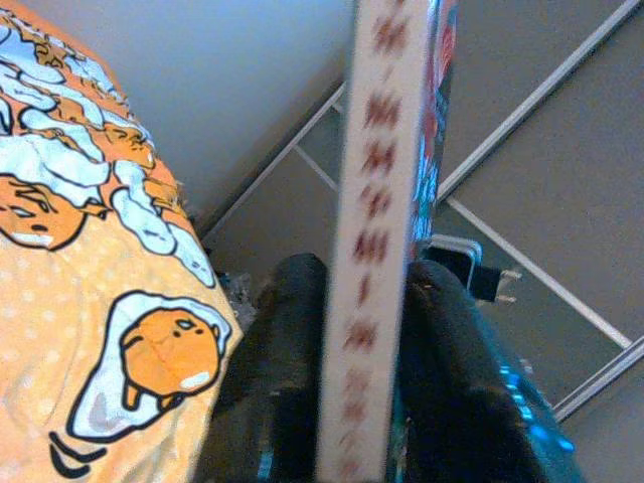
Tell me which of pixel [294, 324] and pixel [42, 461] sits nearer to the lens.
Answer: Pixel [294, 324]
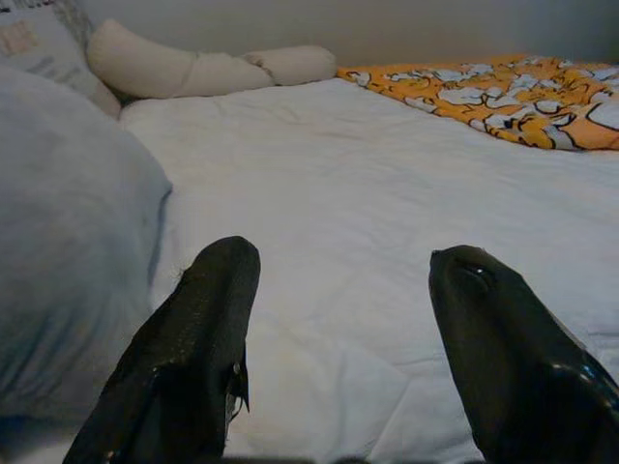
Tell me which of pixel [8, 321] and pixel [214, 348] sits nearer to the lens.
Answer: Pixel [214, 348]
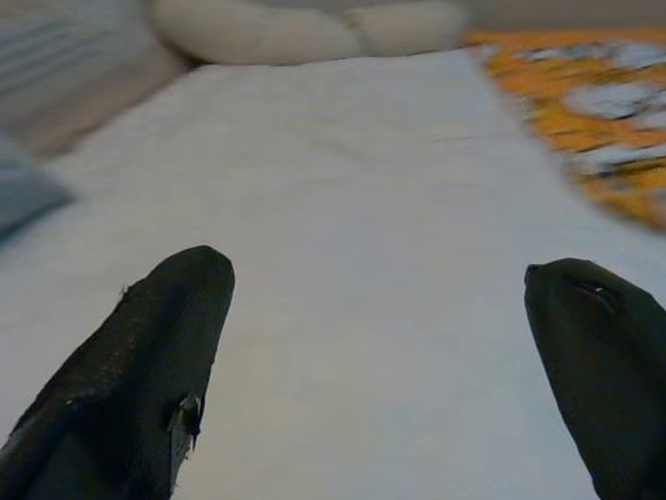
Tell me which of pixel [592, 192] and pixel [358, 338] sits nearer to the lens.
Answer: Pixel [358, 338]
